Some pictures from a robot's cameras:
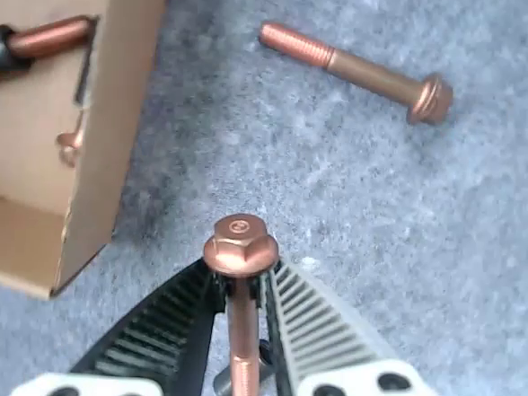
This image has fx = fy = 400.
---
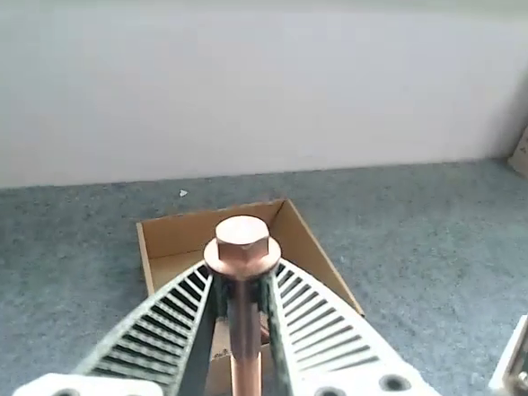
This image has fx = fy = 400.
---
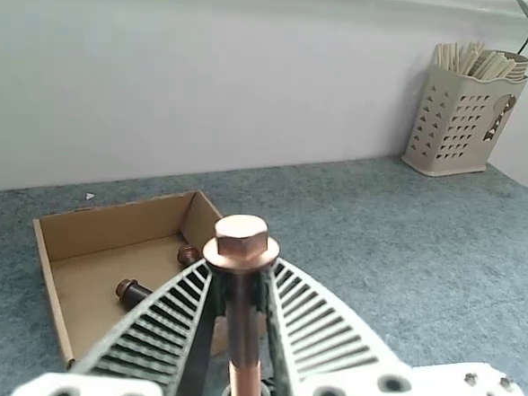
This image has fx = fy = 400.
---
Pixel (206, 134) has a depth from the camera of 51.4 centimeters.
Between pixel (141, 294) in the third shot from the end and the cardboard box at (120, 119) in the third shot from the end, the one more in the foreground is the cardboard box at (120, 119) in the third shot from the end.
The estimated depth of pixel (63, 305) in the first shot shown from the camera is 21.1 centimeters.
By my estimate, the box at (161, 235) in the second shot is 37.8 centimeters from the camera.
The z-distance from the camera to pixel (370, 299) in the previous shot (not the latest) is 38.9 centimeters.
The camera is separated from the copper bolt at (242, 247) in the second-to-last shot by 11.0 centimeters.
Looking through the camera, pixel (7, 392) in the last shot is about 26.2 centimeters away.
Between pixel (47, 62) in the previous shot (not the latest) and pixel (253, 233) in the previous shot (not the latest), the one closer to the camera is pixel (253, 233) in the previous shot (not the latest).
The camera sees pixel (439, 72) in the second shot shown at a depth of 51.3 centimeters.
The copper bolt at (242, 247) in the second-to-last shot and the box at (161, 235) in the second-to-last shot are 28.3 centimeters apart.
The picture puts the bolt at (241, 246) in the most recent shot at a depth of 11.3 centimeters.
